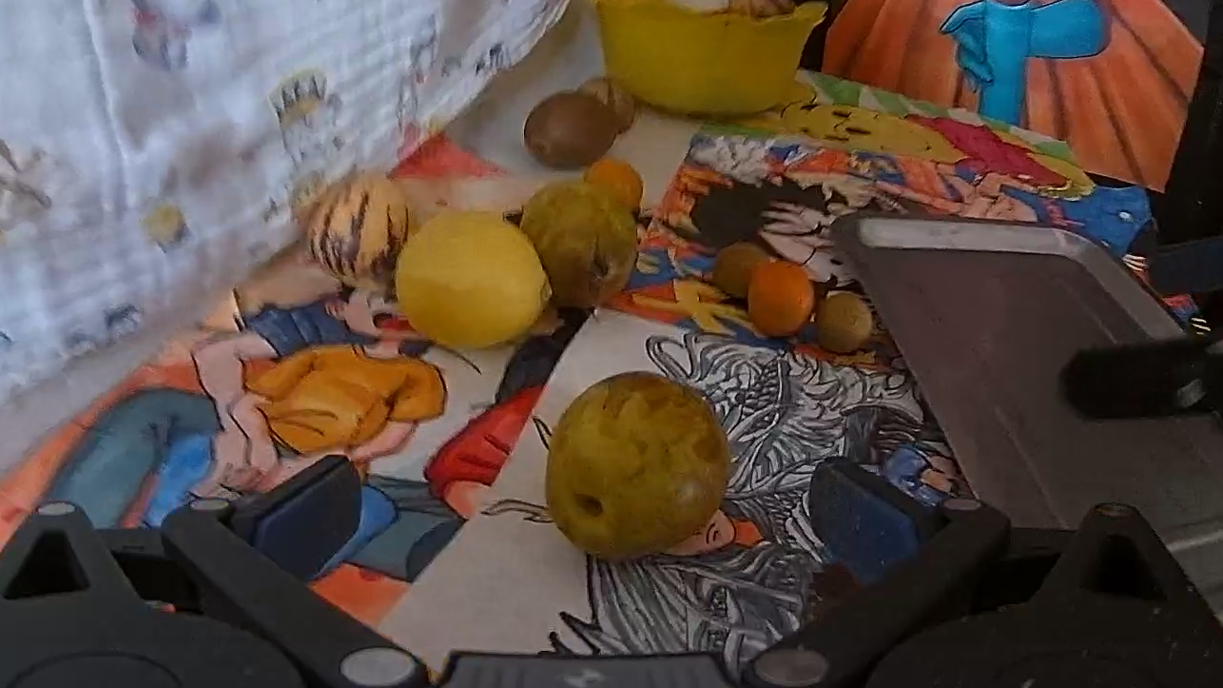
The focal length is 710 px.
the small orange at (782,298) physical width: 2.9 centimeters
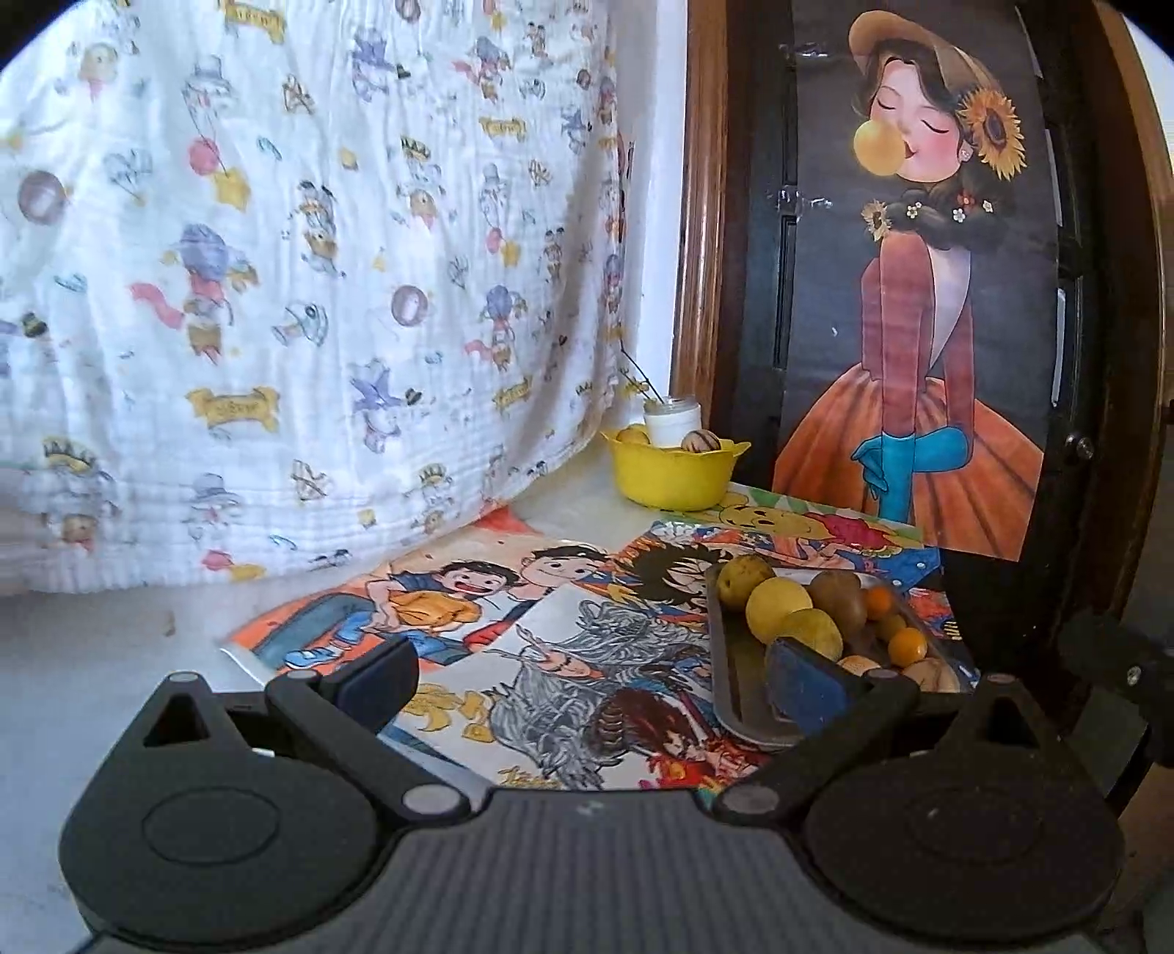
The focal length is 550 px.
the white jar at (670,419) physical width: 7.6 centimeters
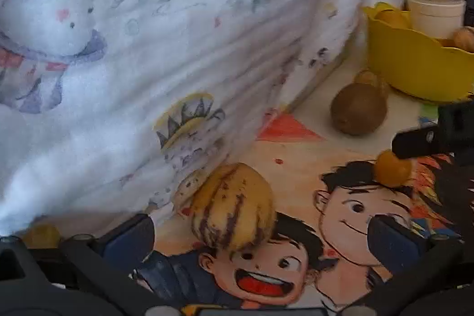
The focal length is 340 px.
the yellow fruit at (234,213) physical width: 4.5 centimeters
